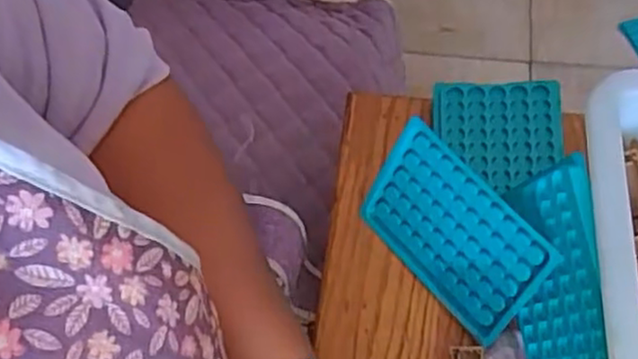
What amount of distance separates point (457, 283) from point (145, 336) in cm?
28.8

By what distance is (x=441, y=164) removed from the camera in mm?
465

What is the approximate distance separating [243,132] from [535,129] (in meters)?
0.265

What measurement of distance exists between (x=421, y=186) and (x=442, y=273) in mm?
62

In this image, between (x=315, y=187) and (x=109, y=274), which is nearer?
(x=109, y=274)

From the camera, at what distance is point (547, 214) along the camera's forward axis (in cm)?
42.5

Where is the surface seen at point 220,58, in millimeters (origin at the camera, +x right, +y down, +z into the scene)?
(-94, -115, 690)

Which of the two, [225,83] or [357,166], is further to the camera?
[225,83]

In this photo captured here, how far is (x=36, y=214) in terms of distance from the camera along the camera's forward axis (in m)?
0.211

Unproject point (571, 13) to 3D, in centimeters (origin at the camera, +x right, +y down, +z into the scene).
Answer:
(46.3, -30.2, 129.1)

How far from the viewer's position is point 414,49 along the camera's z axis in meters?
1.235

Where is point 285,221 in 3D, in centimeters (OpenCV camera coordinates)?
(-2.4, 3.0, 51.5)

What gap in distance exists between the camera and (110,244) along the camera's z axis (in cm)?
22.4

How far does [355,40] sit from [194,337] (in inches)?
19.98

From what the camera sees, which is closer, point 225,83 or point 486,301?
point 486,301

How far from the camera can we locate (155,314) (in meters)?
0.232

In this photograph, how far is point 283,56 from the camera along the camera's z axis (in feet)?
2.267

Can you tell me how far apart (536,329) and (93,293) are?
310mm

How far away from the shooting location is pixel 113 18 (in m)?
0.364

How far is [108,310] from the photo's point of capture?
222 millimetres

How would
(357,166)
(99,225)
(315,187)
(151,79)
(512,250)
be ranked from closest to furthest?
1. (99,225)
2. (151,79)
3. (512,250)
4. (357,166)
5. (315,187)

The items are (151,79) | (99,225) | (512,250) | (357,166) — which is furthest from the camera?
(357,166)

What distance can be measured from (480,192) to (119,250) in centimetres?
27.7
